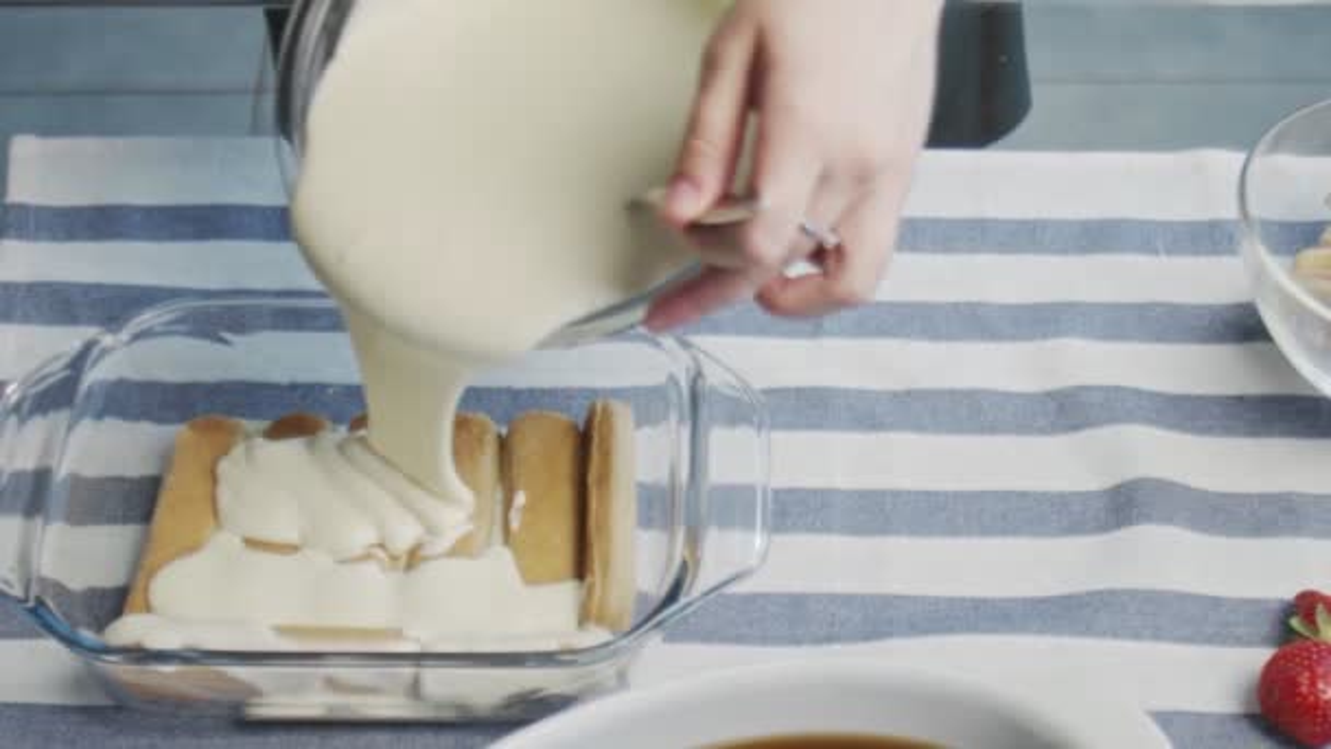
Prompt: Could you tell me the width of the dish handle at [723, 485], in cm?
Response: About 3.4 centimetres across.

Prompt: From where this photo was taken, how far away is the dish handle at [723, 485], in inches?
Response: 44.3 inches or so.

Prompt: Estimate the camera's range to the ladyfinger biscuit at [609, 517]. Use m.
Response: Around 1.099 metres.

